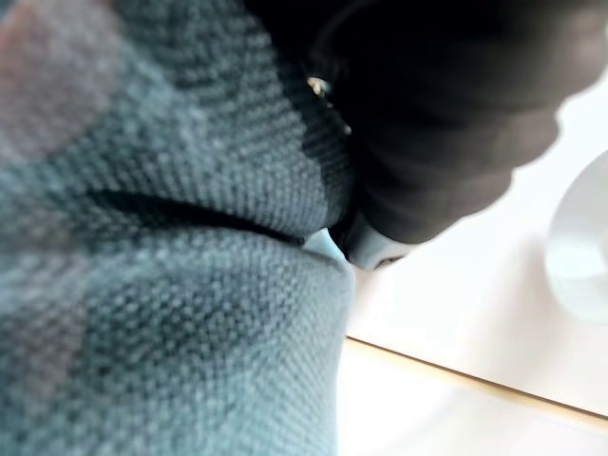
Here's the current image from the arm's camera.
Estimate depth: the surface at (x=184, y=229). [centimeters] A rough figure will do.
Roughly 6 centimeters.

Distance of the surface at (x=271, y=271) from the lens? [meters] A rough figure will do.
Roughly 0.07 meters from the viewpoint.

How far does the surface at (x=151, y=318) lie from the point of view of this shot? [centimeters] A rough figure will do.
The surface at (x=151, y=318) sits about 6 centimeters away.

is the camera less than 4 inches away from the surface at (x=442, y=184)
Yes.

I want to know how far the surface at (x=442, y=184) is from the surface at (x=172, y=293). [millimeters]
That's roughly 64 millimeters.

